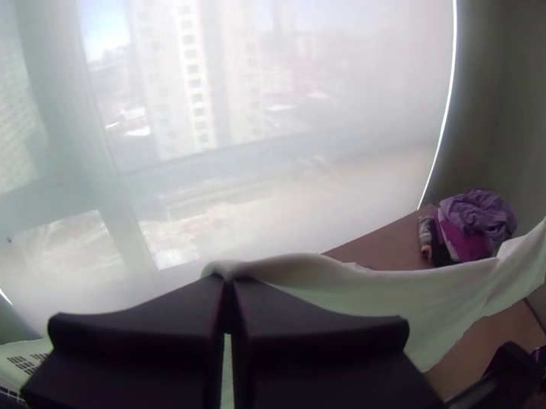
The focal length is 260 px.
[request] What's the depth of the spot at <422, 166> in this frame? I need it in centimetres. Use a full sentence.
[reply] The camera is separated from the spot at <422, 166> by 107.0 centimetres.
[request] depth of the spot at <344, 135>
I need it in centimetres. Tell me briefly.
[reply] The spot at <344, 135> is at a depth of 77.9 centimetres.
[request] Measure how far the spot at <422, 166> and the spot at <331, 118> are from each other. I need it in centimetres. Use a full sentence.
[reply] The vector from the spot at <422, 166> to the spot at <331, 118> has a length of 63.4 centimetres.
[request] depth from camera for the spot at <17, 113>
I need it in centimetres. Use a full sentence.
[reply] The camera sees the spot at <17, 113> at a depth of 33.2 centimetres.
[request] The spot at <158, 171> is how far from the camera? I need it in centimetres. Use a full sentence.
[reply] The camera sees the spot at <158, 171> at a depth of 58.8 centimetres.
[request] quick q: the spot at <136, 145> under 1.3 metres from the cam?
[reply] Yes.
